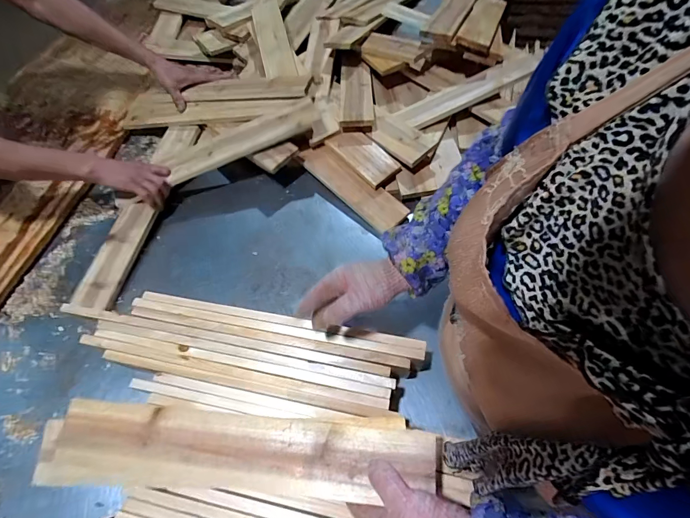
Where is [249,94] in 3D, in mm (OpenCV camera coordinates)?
(-231, -396, 855)

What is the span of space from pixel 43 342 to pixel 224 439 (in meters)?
0.47

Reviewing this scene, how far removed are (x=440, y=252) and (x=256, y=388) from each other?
336mm

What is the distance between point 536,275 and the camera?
238mm

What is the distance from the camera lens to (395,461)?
1.344 ft

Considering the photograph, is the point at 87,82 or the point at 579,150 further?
the point at 87,82

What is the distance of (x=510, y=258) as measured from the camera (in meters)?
0.26

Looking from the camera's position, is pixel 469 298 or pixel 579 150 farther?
pixel 469 298

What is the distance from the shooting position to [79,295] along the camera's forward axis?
0.67 m

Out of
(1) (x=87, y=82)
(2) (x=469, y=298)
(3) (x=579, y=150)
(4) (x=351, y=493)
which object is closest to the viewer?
(3) (x=579, y=150)

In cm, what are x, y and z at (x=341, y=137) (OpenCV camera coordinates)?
(-0.9, -28.1, 82.4)

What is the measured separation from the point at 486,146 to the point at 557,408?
12.11 inches

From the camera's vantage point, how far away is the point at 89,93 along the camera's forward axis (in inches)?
40.76

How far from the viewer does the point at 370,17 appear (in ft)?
3.24

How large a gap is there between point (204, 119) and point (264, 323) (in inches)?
22.45

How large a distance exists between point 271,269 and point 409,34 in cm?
85.0

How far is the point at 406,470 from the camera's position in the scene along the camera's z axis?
405 millimetres

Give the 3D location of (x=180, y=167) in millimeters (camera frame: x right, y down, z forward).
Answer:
(-357, -197, 770)

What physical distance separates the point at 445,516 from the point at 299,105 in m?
0.77

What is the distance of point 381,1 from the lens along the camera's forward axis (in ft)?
3.45

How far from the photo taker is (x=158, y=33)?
4.107ft

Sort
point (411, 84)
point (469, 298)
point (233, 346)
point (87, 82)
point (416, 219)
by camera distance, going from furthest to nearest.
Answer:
point (87, 82), point (411, 84), point (233, 346), point (416, 219), point (469, 298)

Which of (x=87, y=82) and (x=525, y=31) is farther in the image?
(x=525, y=31)
